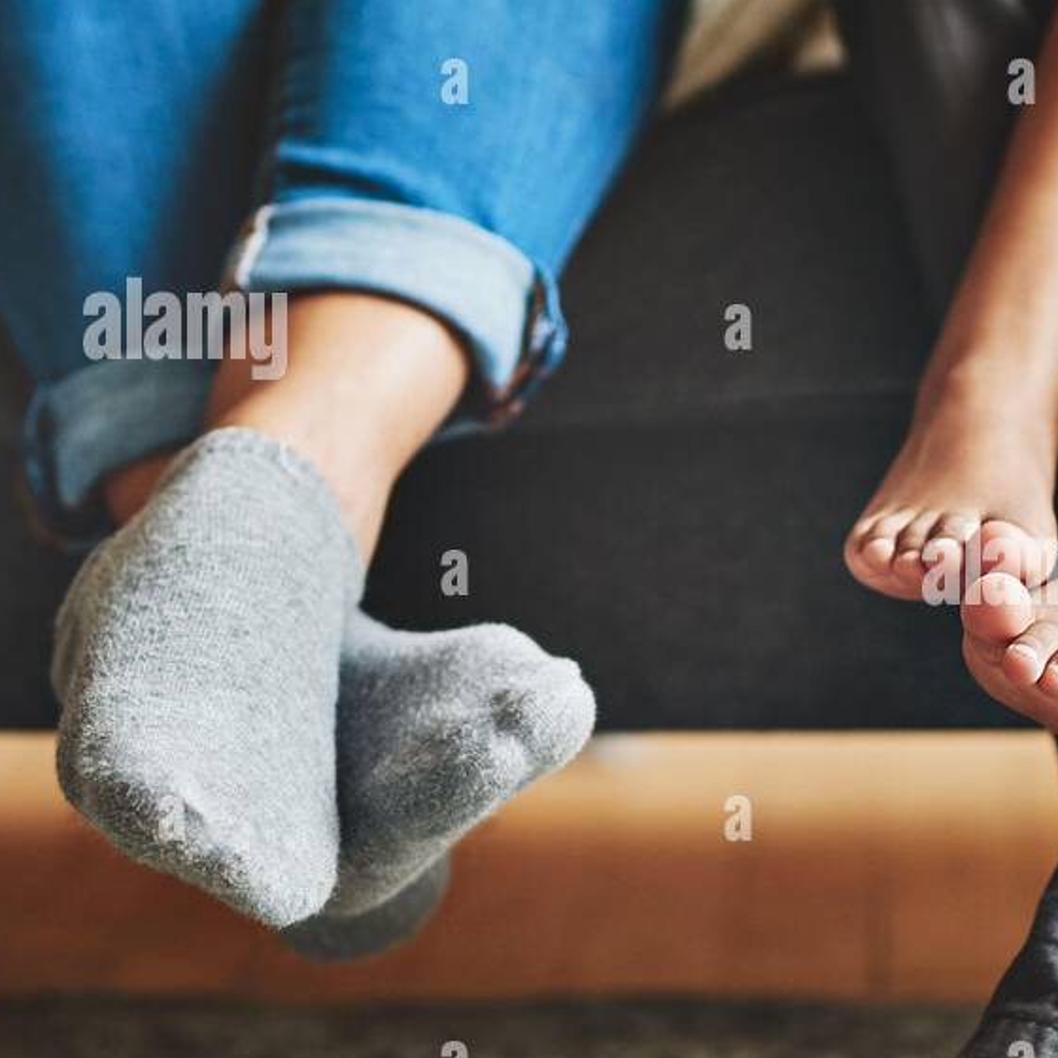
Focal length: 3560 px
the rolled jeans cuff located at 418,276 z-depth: 1.3 m
